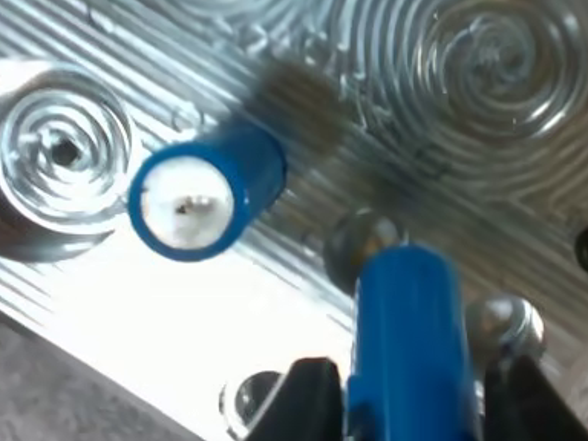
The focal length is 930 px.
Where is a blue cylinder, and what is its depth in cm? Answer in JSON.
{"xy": [199, 189], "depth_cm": 13.7}
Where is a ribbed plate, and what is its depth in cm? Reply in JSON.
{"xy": [475, 46], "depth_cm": 18.0}
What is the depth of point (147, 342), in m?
0.187
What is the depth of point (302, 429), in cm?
9.2
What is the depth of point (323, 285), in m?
0.185
